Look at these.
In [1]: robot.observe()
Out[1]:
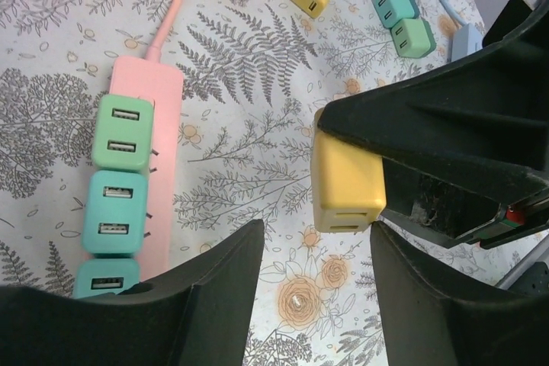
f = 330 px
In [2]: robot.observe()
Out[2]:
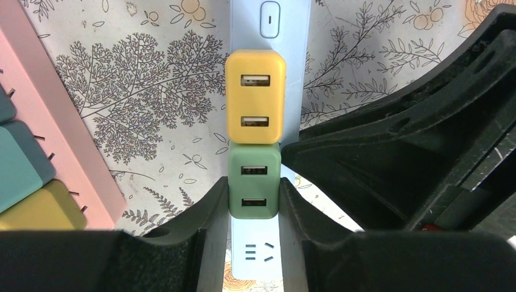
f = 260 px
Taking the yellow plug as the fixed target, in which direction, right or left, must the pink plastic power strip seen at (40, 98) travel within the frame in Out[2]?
Right
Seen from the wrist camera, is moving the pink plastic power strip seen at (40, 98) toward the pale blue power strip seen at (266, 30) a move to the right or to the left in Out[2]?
Right
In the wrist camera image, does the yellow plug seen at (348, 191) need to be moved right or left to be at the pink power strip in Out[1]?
Left
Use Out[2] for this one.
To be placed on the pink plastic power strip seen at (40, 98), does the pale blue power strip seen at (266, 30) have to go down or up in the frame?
Down
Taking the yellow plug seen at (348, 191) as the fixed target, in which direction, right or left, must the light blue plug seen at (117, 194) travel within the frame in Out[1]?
Right
